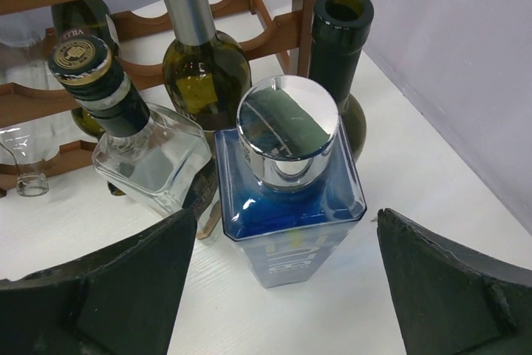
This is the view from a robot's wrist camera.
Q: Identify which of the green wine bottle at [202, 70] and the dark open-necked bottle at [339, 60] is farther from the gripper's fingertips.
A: the green wine bottle
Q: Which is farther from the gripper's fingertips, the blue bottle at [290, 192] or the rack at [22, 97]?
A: the rack
